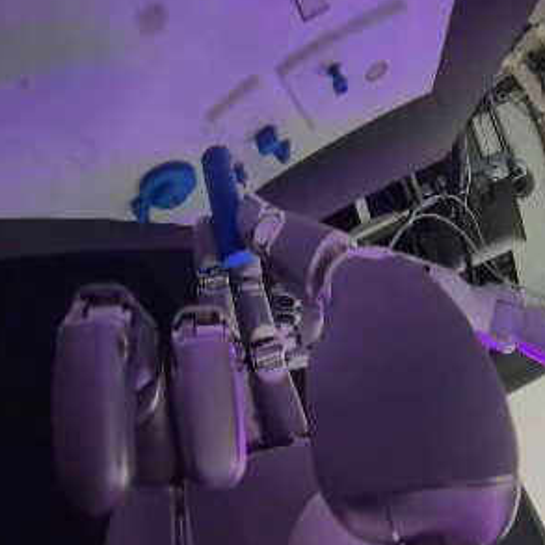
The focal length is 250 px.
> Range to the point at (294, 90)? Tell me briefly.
Looks like 8.1 inches.
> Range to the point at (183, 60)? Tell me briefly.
Looks like 5.6 inches.
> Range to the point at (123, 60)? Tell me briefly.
Looks like 4.8 inches.
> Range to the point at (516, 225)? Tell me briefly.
Looks like 39.2 inches.
